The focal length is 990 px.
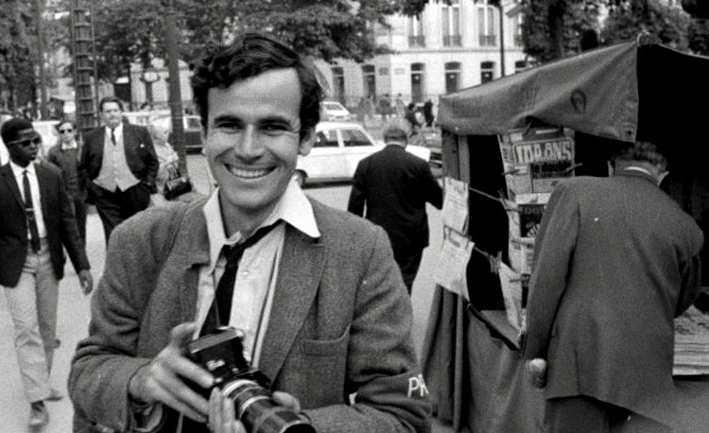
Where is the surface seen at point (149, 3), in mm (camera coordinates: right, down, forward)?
(-9153, -9533, 44094)

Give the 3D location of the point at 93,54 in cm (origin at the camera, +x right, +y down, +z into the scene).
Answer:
(-589, -365, 2222)

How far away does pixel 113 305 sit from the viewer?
1963 mm

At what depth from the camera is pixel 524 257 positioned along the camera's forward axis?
518 centimetres

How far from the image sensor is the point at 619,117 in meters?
3.96

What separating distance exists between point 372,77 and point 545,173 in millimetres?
58784

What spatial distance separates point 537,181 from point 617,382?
1679mm

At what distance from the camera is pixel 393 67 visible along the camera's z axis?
6181 centimetres

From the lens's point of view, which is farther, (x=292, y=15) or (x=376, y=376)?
(x=292, y=15)

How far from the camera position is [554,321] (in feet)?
12.9

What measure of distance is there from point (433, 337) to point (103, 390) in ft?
15.3

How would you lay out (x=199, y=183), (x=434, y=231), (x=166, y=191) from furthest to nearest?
(x=199, y=183) > (x=434, y=231) > (x=166, y=191)

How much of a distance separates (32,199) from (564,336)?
158 inches

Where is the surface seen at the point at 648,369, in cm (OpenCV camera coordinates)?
(111, 58, 373)

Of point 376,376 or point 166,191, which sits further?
point 166,191

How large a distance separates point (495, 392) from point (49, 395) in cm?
294

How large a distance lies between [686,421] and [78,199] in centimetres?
890

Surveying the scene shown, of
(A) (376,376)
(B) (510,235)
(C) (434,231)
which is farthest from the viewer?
(C) (434,231)

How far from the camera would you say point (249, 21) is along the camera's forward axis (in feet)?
126

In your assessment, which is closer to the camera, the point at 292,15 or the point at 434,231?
the point at 434,231

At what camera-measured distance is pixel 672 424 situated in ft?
12.5

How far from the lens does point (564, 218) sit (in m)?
3.88

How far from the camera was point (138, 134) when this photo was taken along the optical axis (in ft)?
33.9
